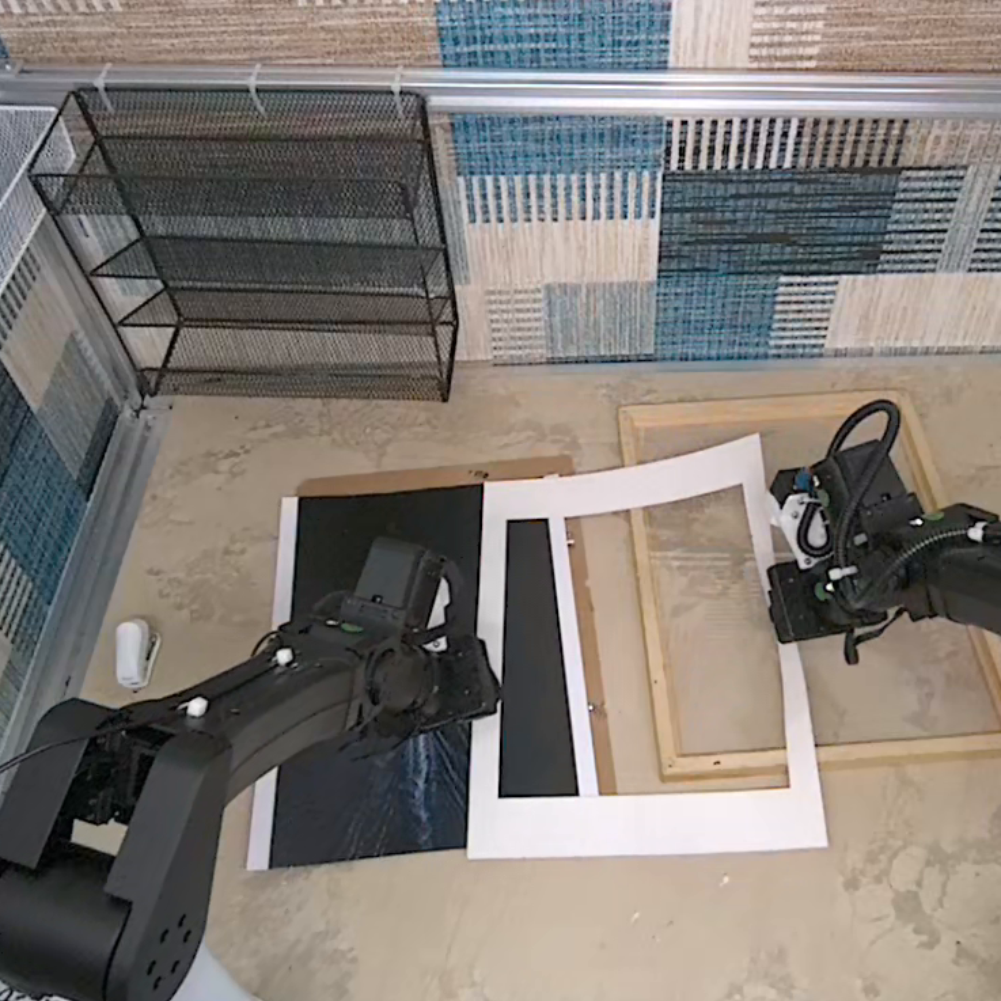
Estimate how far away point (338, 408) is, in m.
1.206
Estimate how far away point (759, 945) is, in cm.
82.7
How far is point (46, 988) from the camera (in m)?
0.459
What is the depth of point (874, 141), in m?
1.058
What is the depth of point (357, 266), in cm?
116.4
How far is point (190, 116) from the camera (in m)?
0.956
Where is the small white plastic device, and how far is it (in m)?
(136, 648), 0.964 m
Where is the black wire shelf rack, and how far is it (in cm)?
(242, 243), 112.9 cm
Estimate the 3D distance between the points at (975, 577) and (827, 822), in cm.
31.5
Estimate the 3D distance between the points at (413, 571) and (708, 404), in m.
0.529
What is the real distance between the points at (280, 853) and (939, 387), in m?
0.867
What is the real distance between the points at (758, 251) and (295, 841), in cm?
77.2
